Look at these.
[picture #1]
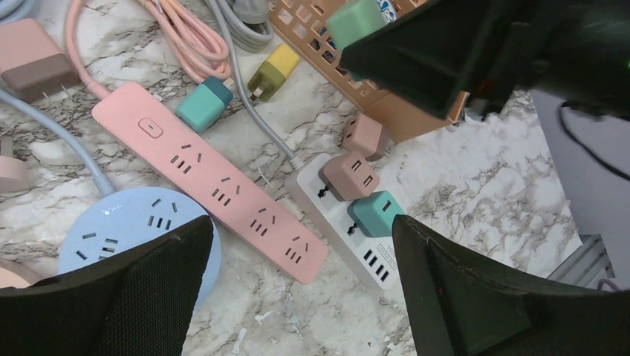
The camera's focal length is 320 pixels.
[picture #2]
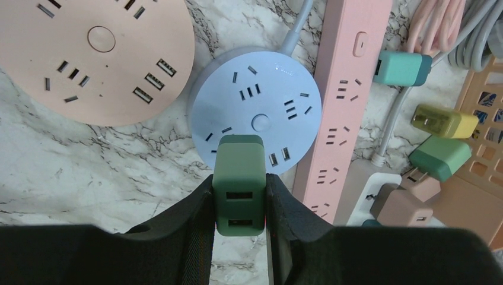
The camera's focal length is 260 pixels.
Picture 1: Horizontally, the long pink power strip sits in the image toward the left.
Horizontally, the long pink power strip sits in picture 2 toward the right.
